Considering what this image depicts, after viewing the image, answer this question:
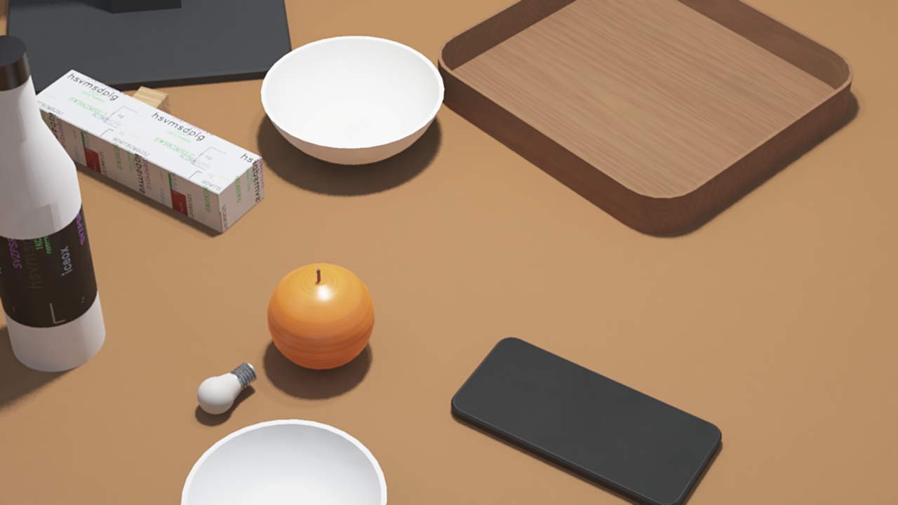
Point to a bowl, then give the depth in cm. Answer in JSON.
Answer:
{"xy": [352, 98], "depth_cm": 129.7}

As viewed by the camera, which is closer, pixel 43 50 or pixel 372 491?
pixel 372 491

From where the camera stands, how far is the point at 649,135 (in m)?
1.273

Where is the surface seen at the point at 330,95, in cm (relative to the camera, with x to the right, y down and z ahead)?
(-9.0, -11.8, 129.4)

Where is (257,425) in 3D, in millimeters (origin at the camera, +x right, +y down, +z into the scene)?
(-114, 103, 1022)

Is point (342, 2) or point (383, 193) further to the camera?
point (342, 2)

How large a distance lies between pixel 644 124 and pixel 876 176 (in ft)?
0.569

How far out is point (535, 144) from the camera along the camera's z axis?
48.72 inches

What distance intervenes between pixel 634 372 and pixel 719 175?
0.176 meters

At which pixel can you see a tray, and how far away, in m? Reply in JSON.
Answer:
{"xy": [645, 97], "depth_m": 1.306}

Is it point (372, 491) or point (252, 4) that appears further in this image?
point (252, 4)

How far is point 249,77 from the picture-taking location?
1320mm

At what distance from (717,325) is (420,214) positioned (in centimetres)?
22.5

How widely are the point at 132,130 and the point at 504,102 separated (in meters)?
0.281

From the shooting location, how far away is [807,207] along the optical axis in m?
1.220

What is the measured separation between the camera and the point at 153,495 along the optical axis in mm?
1024

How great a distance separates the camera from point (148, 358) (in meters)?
1.106

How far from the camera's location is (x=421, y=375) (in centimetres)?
109.7

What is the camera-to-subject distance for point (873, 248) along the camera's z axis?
3.901 feet
